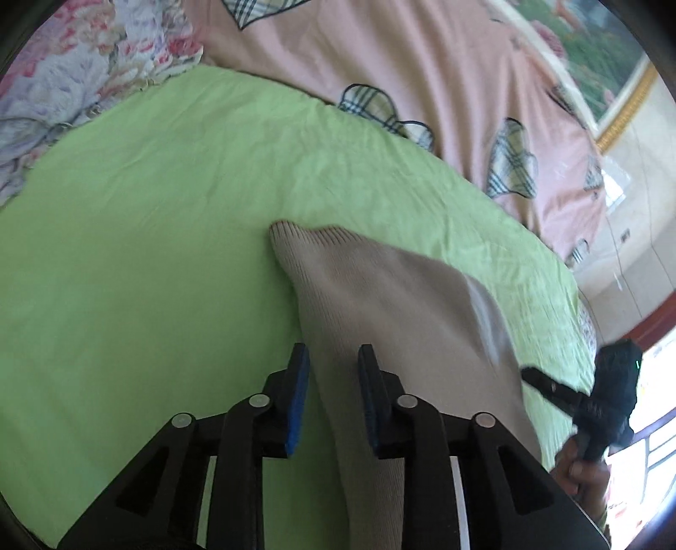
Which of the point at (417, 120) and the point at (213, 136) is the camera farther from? point at (417, 120)
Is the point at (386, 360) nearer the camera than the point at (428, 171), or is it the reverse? point at (386, 360)
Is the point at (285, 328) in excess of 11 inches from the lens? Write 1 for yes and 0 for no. 0
